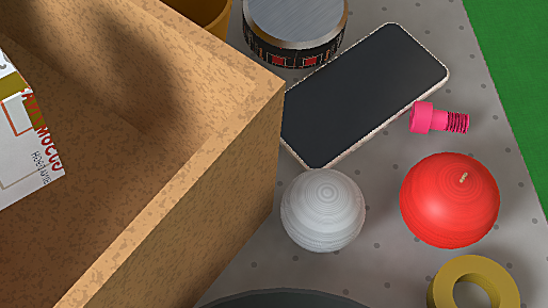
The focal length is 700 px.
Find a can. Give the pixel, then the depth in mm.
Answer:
[294,17], 555 mm

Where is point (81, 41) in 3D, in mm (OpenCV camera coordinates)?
(-132, -77, 475)

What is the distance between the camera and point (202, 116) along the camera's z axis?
43.9 centimetres

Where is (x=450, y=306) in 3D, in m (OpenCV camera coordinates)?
(0.117, 0.101, 0.467)

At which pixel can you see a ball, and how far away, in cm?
[322,210], 45.5 cm

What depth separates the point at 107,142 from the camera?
0.53 m

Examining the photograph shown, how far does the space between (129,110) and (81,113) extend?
5.0 cm

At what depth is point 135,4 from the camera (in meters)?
0.38

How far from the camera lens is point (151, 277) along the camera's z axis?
1.189 feet

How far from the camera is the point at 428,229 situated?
46.9cm

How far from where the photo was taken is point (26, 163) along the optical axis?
354 millimetres

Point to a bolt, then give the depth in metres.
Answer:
(435,119), 0.535 metres

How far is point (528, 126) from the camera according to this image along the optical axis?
1.56 meters

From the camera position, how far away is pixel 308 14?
55.7 centimetres

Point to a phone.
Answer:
(357, 96)
